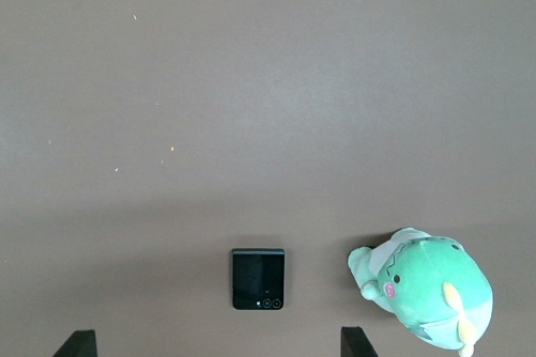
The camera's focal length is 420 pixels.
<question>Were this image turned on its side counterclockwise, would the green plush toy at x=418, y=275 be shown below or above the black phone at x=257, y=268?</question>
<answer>Above</answer>
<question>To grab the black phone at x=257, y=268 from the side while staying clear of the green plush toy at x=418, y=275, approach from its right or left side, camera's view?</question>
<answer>Left</answer>
